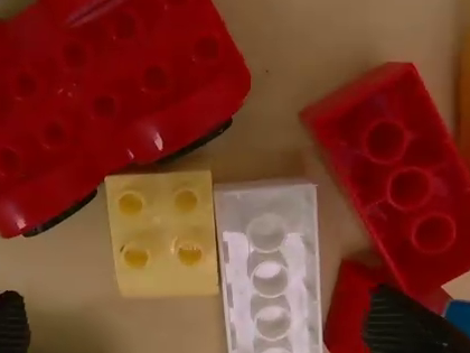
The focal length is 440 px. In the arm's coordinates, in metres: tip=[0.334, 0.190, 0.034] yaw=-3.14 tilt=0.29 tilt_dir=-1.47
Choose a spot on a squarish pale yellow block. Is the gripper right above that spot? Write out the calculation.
Squarish pale yellow block: at (163, 234)
Going straight down, the gripper lands at: (202, 247)
Gap right in the image ~ -0.011 m
Gap up in the image ~ 0.004 m
Image right, in the arm's axes = (cos(yaw), sin(yaw)) = (cos(-3.14), sin(-3.14)) = (-1.000, -0.002)
Image up, in the arm's axes = (-sin(yaw), cos(yaw)) = (0.002, -1.000)
Move = gap right * image right + gap up * image up = -0.011 * (-1.000, -0.002) + 0.004 * (0.002, -1.000) = (0.011, -0.004) m
Target = tip + move = (0.334, 0.190) + (0.011, -0.004) = (0.345, 0.186) m
Length of the move = sqrt(0.011**2 + (-0.004)**2) = 0.012 m
Lined up (within 0.02 m)? 0.012 < 0.02, so yes
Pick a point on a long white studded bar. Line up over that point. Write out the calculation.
Long white studded bar: at (271, 296)
Going straight down, the gripper lands at: (202, 247)
Gap right in the image ~ 0.023 m
Gap up in the image ~ -0.019 m
Image right, in the arm's axes = (cos(yaw), sin(yaw)) = (cos(-3.14), sin(-3.14)) = (-1.000, -0.002)
Image up, in the arm's axes = (-sin(yaw), cos(yaw)) = (0.002, -1.000)
Move = gap right * image right + gap up * image up = 0.023 * (-1.000, -0.002) + (-0.019) * (0.002, -1.000) = (-0.023, 0.019) m
Target = tip + move = (0.334, 0.190) + (-0.023, 0.019) = (0.311, 0.209) m
Length of the move = sqrt((-0.023)**2 + 0.019**2) = 0.030 m
Lined up before the move (within 0.02 m)? 0.030 >= 0.02, so no
